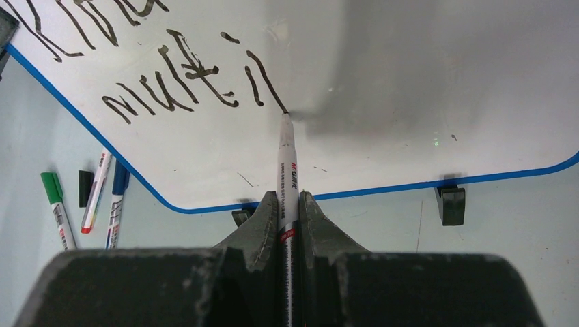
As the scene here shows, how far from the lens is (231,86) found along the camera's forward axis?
0.161m

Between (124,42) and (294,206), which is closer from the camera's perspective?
(294,206)

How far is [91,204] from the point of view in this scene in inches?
12.40

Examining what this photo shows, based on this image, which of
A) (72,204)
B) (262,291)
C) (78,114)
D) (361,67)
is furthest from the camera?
(72,204)

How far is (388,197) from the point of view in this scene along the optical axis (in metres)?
0.218

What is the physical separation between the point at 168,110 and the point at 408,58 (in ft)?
0.450

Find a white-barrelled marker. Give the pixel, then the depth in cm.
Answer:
(287, 170), 13.9 cm

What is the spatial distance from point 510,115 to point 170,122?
0.638 feet

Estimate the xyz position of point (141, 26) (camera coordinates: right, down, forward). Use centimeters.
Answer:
(-7.3, -6.8, 14.2)

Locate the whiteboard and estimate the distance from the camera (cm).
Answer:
[424,82], 14.6 cm

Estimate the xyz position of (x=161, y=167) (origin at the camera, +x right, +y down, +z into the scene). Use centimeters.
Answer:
(-9.6, 0.1, 21.5)

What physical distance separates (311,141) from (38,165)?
1.216 ft

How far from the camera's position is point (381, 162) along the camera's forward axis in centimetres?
18.8

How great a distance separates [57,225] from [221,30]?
32.5 centimetres

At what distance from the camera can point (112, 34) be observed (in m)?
0.146

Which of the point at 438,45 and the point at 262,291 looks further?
the point at 438,45

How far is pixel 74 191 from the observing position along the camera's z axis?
0.335 m

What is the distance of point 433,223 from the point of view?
208 mm

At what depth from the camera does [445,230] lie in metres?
0.205
